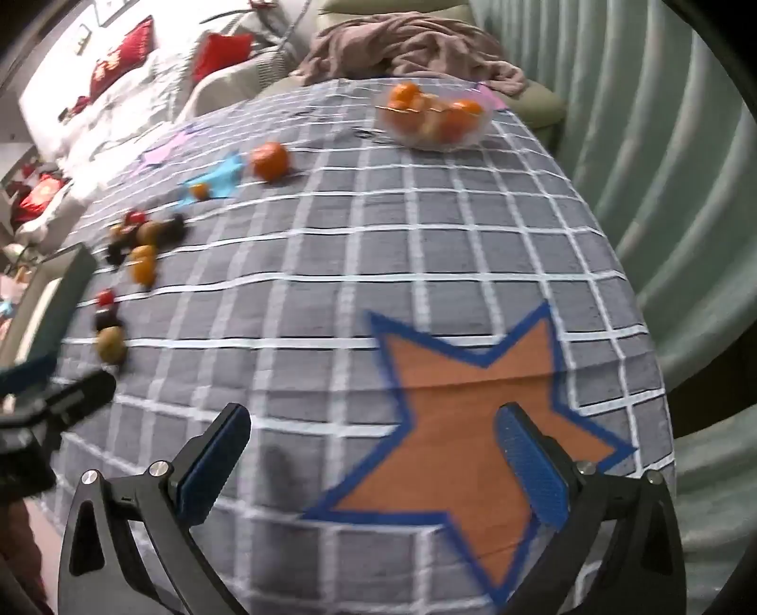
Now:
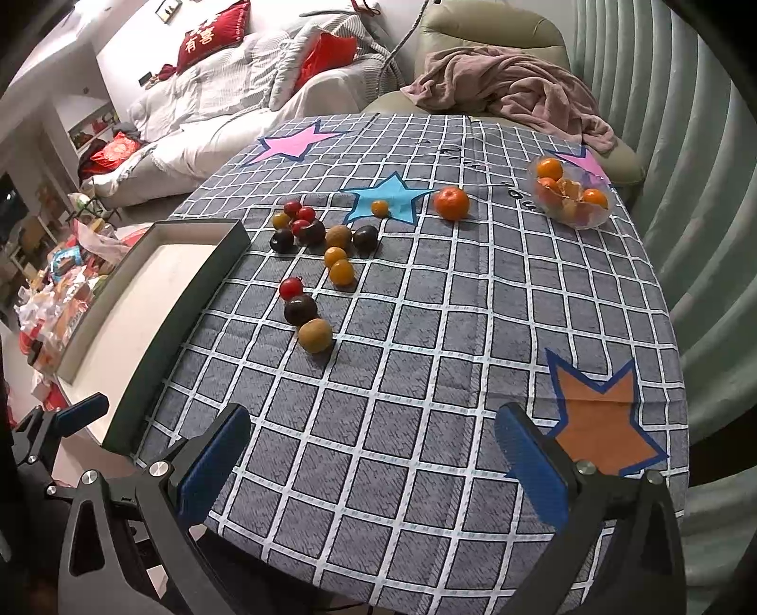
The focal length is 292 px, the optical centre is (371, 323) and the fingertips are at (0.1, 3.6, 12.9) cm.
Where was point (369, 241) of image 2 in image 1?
[173, 230]
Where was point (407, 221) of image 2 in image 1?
[226, 196]
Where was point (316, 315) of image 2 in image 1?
[115, 323]
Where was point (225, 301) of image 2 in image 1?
[74, 326]
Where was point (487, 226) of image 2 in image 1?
[313, 174]
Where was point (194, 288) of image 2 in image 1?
[49, 320]
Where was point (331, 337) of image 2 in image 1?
[122, 345]
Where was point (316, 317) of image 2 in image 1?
[112, 325]
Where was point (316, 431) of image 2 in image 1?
[112, 452]
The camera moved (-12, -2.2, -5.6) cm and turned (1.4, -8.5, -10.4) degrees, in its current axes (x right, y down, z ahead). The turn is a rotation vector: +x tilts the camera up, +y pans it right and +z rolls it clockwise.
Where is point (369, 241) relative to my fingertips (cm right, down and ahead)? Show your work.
Match in image 1: (173, 230)
Lens distortion: too large to triangulate
Estimated depth ≈ 27.7 cm
Right of the camera ≈ -0.1 cm
Down from the camera ≈ -7.9 cm
From the fingertips = (right, down, depth) − fingertips = (-0.1, -7.9, 27.7) − (0.1, 3.6, 12.9) = (-0.2, -11.5, 14.8) cm
Is that point where the fingertips would close? no
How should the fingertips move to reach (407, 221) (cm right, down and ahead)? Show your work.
Match in image 1: (226, 196)
Lens distortion: too large to triangulate
Estimated depth ≈ 31.0 cm
Right of the camera ≈ 4.0 cm
Down from the camera ≈ -11.4 cm
From the fingertips = (right, down, depth) − fingertips = (4.0, -11.4, 31.0) − (0.1, 3.6, 12.9) = (3.9, -15.0, 18.1) cm
Is that point where the fingertips would close? no
